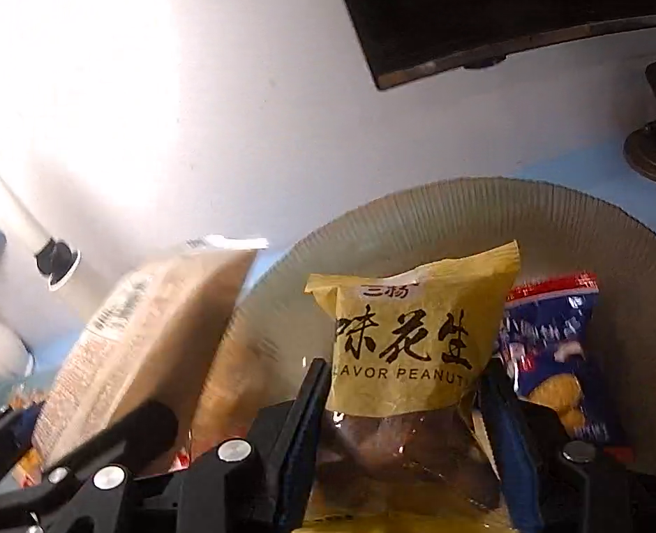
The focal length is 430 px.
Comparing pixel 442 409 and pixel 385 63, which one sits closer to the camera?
pixel 442 409

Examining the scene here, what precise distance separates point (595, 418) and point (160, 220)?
0.390 meters

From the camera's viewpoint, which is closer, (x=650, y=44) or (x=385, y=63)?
(x=385, y=63)

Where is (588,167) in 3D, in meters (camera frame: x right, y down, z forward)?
(0.213, -0.083, 0.302)

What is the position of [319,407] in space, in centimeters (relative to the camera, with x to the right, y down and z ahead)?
(-0.3, 3.3, 9.8)

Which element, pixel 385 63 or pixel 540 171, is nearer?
pixel 385 63

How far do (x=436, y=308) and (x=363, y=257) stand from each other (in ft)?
0.490

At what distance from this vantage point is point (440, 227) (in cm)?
23.0

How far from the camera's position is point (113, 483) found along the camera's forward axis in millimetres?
67

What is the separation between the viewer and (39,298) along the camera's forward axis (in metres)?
0.471

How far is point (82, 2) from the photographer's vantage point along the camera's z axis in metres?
0.259

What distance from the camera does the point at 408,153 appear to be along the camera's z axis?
35.6cm

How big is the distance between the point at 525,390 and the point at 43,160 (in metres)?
0.441

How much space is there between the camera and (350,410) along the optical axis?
3.91 inches

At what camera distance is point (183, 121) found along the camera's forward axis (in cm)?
33.6

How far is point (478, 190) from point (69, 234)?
0.411m

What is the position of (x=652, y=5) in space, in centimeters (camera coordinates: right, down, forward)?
(17.8, -15.4, 15.9)

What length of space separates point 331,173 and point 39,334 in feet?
1.578

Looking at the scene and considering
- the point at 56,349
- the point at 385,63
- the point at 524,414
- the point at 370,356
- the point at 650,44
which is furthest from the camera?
the point at 56,349

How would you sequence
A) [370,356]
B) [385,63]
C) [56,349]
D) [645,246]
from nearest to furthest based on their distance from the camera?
[370,356], [645,246], [385,63], [56,349]

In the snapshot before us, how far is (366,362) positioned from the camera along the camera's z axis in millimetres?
102

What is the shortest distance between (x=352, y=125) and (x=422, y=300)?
270 millimetres

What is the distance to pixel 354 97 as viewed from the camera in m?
0.325
